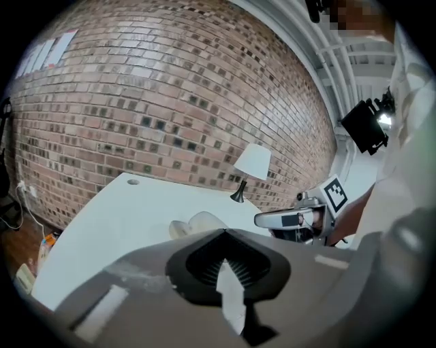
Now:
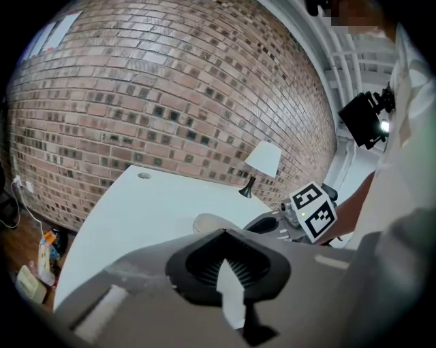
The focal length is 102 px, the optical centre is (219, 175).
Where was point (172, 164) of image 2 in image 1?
[161, 171]
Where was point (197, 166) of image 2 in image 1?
[185, 172]
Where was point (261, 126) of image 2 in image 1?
[250, 129]
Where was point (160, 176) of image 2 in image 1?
[148, 182]
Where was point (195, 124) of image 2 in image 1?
[181, 131]
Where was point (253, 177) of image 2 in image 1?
[244, 181]
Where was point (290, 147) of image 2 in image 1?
[284, 148]
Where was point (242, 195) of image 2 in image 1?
[233, 200]
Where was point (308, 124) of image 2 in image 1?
[302, 123]
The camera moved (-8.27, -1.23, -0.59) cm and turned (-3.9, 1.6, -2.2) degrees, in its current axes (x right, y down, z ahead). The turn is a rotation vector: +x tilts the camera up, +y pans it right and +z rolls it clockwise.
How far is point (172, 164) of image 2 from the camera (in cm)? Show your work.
Match in image 1: (161, 171)
Lens distortion: too large to triangulate
Estimated depth ≈ 51.6 cm
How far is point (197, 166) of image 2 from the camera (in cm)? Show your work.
Match in image 1: (185, 172)
Lens distortion: small
Without the rotation = (185, 172) rotated by (3.9, -1.6, 2.2) degrees = (182, 164)
Shift in x = 182 - 197 = -15 px
Pixels from centre = 182 - 219 = -37 px
Depth = (focal length · move right - pixels from centre · move ahead) / shift = (102 · (-8.27) - (-37) · (-0.59)) / (-15) = (-843.54 - 21.83) / (-15) = -865.37 / (-15) = 57.7 cm
